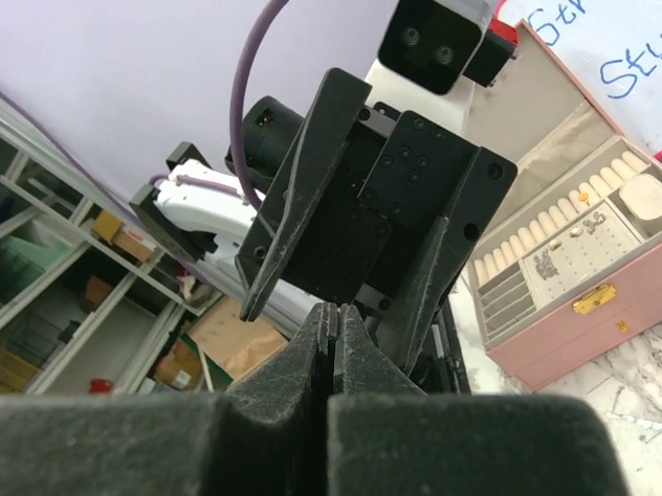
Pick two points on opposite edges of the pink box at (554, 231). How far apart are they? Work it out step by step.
Physical span ≈ 24.0 cm
Opposite edges: (476, 311), (637, 148)
Span in the image = sqrt((637 - 476)^2 + (311 - 148)^2) = 229 px
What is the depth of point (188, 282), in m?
2.56
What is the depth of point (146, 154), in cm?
78.3
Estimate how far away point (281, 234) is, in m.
0.16
